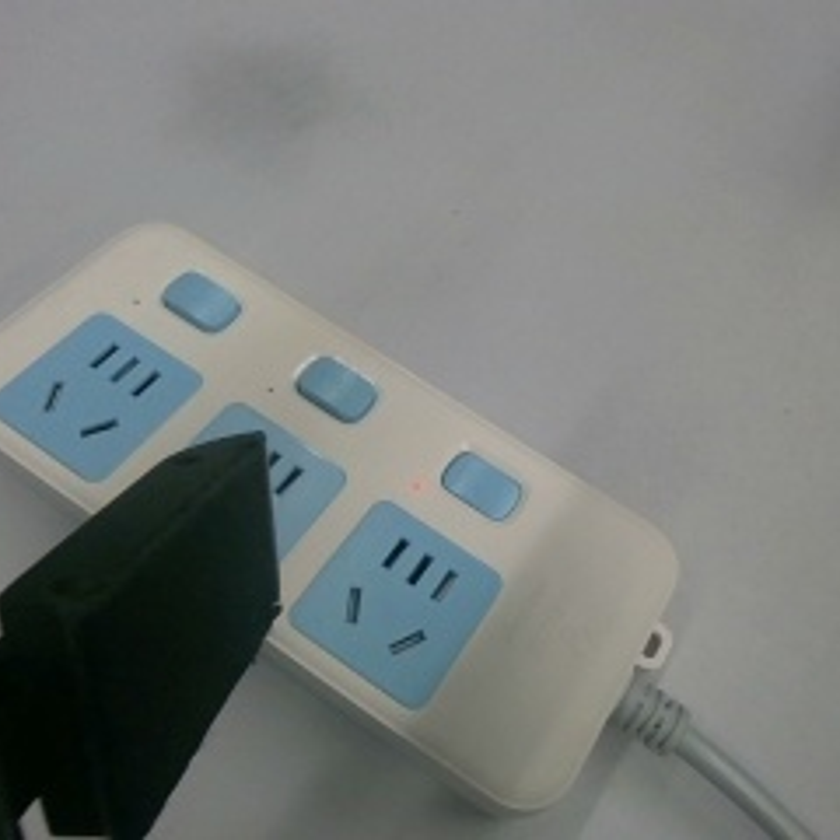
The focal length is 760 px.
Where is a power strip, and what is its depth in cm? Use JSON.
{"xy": [477, 582], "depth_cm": 16.7}
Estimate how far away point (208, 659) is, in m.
0.081
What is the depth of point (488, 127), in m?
0.278
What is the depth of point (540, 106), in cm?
28.8
